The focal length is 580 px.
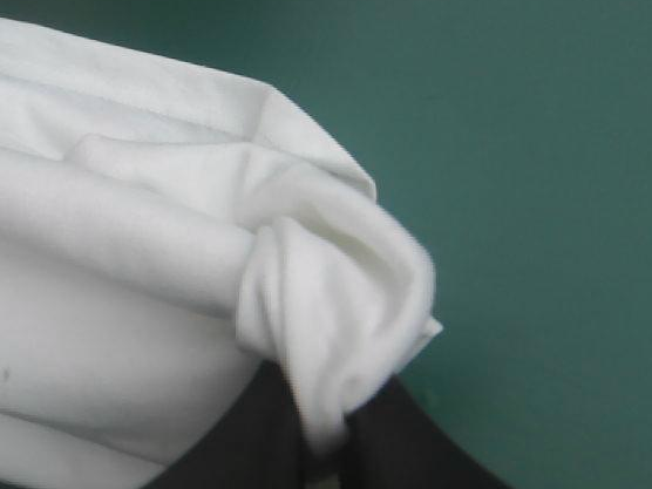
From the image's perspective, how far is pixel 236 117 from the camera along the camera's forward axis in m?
0.201

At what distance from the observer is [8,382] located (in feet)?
0.471

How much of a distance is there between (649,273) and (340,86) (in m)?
0.129

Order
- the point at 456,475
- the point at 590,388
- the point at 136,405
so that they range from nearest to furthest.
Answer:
the point at 456,475
the point at 136,405
the point at 590,388

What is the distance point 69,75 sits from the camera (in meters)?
0.207

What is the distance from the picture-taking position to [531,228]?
0.210 m

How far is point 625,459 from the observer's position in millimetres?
201

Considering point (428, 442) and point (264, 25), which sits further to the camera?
point (264, 25)

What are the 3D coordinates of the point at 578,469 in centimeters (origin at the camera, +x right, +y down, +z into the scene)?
(8.4, 7.5, 20.1)

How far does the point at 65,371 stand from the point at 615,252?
0.180 meters

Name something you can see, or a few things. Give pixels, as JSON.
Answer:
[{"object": "T-shirt", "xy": [319, 304]}]

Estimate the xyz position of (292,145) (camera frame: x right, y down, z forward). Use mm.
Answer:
(-11, -33, 194)

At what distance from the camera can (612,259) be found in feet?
0.681

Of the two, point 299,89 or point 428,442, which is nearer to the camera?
point 428,442

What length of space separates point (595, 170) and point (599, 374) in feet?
0.235

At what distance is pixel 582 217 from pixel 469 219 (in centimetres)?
4.0

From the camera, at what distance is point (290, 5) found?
22.2 cm

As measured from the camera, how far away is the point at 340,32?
0.220m
